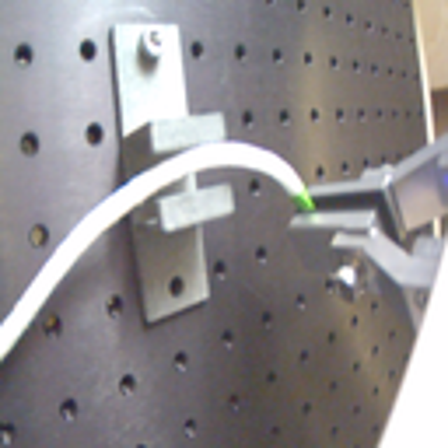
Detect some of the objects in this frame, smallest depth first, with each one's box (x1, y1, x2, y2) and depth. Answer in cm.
1. metal screw: [140, 28, 164, 63], 13.2 cm
2. metal bracket: [112, 24, 234, 322], 14.2 cm

